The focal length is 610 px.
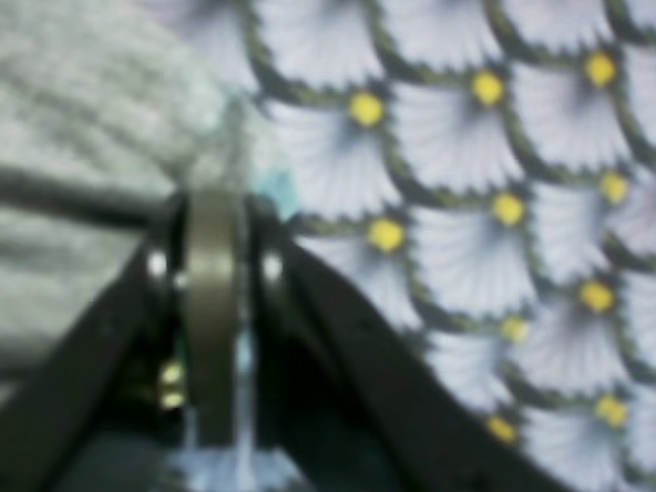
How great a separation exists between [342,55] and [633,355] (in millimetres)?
99

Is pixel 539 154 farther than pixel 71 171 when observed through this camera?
Yes

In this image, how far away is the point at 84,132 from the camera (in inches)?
4.04

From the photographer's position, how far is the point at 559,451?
14.9 cm

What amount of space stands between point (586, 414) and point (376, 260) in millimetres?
68

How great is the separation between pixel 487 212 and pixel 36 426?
0.328ft

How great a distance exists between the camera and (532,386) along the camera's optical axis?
0.14 meters

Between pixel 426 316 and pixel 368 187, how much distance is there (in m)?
0.03

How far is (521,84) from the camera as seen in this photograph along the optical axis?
5.31 inches

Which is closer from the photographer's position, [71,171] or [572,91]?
[71,171]

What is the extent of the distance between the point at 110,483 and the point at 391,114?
85 millimetres

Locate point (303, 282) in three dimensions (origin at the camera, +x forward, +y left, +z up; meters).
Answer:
(0.091, 0.004, -0.005)

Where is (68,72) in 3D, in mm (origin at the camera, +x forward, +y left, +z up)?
(99, 44, 30)

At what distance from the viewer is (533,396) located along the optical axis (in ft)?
0.47

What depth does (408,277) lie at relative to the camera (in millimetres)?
128

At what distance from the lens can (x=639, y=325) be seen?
0.15 meters

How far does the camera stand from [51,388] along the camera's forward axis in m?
0.07

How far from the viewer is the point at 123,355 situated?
0.07 metres

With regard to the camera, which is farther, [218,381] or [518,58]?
[518,58]

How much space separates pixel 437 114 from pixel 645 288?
68mm

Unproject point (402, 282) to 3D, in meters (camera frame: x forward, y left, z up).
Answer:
(0.128, -0.015, -0.008)
